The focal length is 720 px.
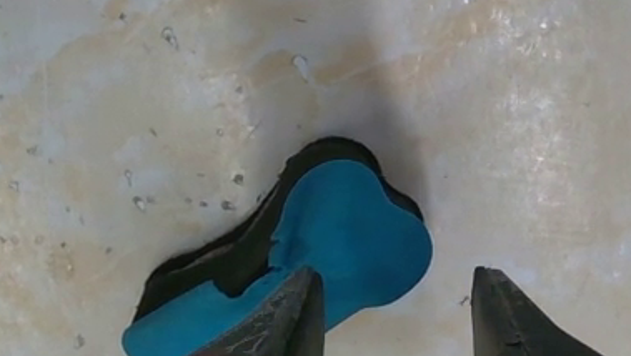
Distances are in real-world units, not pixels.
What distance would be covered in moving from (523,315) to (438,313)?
0.274 feet

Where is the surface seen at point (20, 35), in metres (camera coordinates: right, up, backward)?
(-0.065, 0.032, -0.172)

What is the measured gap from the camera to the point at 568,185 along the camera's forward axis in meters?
0.178

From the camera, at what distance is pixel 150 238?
187mm

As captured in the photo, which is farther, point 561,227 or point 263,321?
point 561,227

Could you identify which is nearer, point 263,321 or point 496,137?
point 263,321

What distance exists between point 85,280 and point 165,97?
5.3cm

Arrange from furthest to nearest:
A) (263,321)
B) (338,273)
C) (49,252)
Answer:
1. (49,252)
2. (338,273)
3. (263,321)

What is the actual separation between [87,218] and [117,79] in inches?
1.44

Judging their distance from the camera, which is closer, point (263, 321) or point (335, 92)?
point (263, 321)

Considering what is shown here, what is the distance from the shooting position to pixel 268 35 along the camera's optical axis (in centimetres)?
16.9

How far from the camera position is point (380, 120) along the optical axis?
6.90 inches

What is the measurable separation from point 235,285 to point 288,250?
0.052 ft

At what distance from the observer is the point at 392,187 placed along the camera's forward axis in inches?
7.10

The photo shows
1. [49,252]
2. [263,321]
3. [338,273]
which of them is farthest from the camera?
[49,252]

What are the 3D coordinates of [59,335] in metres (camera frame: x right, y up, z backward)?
(-0.065, -0.041, -0.198)

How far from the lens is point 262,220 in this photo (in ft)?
0.579

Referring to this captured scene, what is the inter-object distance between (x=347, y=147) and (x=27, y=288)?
8.9cm

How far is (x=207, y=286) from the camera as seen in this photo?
0.584 feet

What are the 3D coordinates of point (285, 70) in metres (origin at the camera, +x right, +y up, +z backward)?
(-0.006, 0.025, -0.172)

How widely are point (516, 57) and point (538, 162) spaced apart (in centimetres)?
2.7

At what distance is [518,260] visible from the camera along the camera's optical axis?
185 millimetres

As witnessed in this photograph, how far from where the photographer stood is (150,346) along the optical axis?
181mm
